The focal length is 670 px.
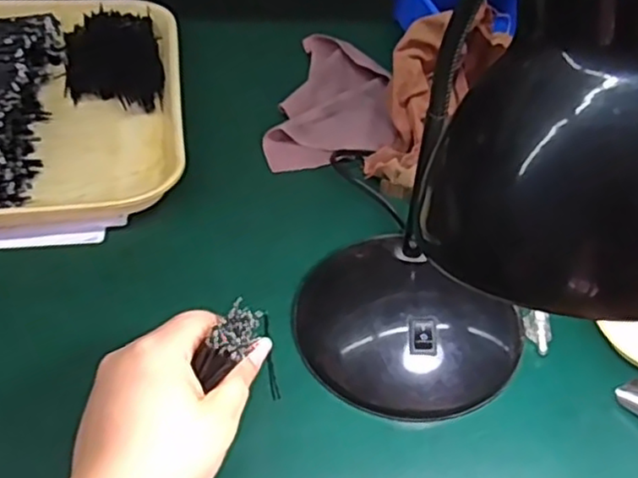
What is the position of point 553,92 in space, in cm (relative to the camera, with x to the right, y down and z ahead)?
(6.2, -3.9, 16.9)

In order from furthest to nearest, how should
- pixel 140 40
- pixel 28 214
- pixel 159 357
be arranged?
pixel 140 40
pixel 28 214
pixel 159 357

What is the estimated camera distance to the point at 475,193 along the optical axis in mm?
188

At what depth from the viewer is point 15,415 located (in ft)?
1.228

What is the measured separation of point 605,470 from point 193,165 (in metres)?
0.340

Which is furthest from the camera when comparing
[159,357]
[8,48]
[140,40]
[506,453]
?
[140,40]

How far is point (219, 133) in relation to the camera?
0.527 meters

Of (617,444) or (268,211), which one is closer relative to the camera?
(617,444)

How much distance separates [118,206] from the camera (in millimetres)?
471

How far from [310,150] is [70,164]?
0.171 m

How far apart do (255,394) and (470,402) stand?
11.6 centimetres

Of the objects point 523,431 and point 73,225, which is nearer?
point 523,431

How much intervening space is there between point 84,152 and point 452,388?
321mm

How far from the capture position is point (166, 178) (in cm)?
48.8

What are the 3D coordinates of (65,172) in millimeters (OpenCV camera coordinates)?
(-173, -47, 498)

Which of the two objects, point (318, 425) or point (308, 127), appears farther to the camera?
point (308, 127)

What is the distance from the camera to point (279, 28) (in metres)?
0.683

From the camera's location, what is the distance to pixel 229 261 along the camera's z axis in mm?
458

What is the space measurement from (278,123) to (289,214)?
97mm

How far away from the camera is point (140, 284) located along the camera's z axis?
438 millimetres

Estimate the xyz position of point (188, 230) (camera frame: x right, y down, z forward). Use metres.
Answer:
(-0.086, -0.007, 0.471)

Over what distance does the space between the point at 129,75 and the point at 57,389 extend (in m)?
0.289

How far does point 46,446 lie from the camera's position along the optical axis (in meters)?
0.367
